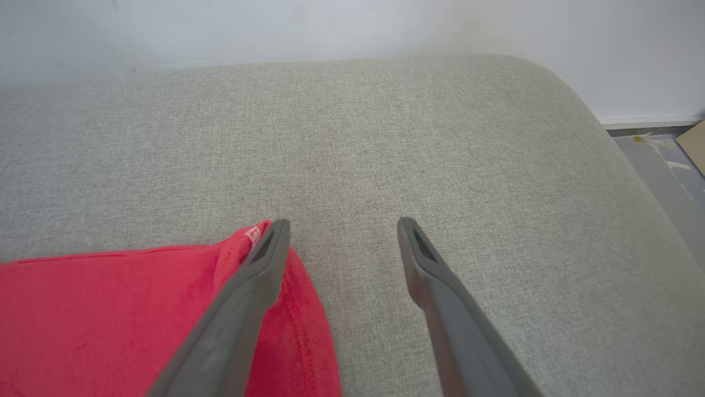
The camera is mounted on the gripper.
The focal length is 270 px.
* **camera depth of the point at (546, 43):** 40.4cm.
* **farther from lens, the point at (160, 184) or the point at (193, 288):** The point at (160, 184).
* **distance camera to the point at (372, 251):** 15.8cm.
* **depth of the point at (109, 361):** 12.1cm.
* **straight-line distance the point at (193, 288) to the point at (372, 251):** 9.6cm.
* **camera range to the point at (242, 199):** 16.5cm.
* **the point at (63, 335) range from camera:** 12.3cm.
